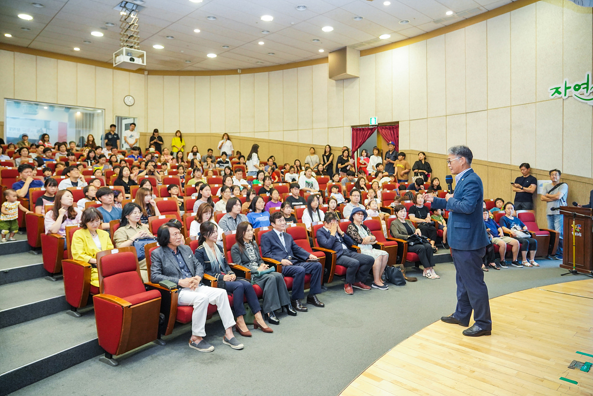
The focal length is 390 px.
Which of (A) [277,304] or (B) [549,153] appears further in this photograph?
(B) [549,153]

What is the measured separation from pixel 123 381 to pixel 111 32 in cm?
867

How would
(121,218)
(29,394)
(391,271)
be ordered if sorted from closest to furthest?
(29,394), (121,218), (391,271)

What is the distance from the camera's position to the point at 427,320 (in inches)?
144

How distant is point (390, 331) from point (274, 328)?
102cm

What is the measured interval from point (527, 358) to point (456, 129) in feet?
22.3

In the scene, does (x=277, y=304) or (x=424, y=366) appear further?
(x=277, y=304)

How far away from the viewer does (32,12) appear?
305 inches

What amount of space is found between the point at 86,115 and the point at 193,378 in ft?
36.6

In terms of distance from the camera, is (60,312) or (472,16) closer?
(60,312)

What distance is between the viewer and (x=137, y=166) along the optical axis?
7.52m

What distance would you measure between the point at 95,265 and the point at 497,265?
213 inches

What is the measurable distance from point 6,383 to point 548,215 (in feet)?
25.7

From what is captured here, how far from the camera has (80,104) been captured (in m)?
11.1

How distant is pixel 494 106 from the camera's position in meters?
7.84

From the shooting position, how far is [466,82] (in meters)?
8.30

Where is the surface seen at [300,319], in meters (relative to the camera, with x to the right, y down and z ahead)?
(0.03, 1.16, 3.71)

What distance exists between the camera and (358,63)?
33.6 feet

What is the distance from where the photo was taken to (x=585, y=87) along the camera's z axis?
6.51 m

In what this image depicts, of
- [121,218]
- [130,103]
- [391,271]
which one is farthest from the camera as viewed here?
[130,103]

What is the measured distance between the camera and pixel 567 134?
6.80 metres

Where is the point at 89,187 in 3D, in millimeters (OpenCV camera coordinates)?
(-2608, -130, 4879)

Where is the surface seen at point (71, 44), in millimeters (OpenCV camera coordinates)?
(-5755, -3904, 9891)
